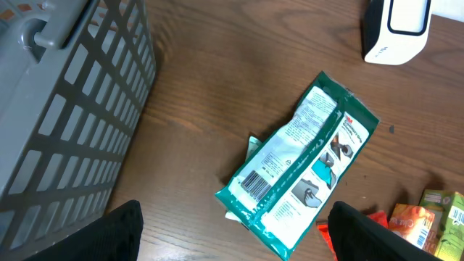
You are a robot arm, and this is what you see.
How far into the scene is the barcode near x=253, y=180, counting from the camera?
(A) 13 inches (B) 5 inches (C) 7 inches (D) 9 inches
(A) 13 inches
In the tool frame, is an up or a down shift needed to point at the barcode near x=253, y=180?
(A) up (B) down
(B) down
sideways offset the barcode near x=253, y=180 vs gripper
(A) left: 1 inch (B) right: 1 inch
(B) right: 1 inch
